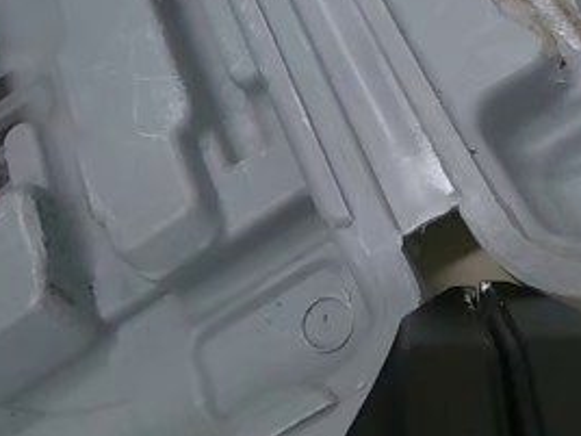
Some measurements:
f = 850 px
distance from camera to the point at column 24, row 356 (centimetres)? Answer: 13.6
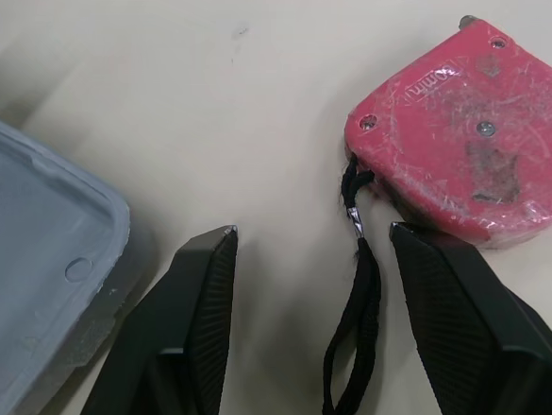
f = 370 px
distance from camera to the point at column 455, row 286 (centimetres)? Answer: 7.0
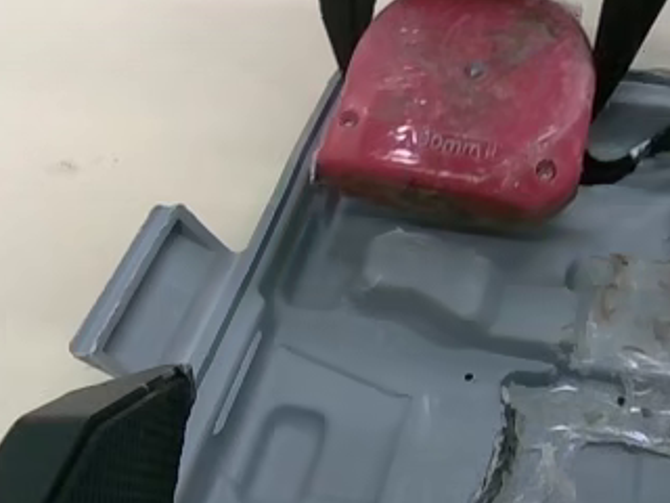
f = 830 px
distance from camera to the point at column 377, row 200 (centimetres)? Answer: 18.4
